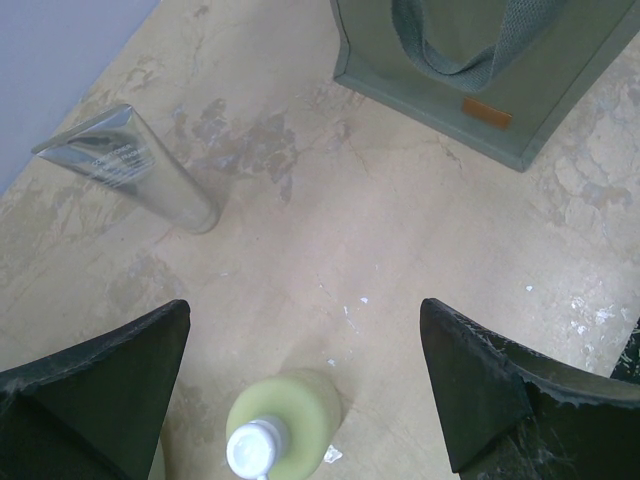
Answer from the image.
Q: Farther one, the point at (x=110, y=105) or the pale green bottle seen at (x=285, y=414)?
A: It's the point at (x=110, y=105).
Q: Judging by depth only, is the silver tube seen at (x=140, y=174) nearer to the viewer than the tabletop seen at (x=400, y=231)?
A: Yes
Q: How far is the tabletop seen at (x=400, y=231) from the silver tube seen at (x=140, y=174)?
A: ~10.2 inches
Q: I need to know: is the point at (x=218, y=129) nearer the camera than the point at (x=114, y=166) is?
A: No
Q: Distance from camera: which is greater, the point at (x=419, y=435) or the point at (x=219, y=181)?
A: The point at (x=219, y=181), it's more distant.
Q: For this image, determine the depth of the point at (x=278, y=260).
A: Roughly 16.9 inches.
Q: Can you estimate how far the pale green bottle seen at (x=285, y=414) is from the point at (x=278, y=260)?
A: The distance is about 7.6 inches.
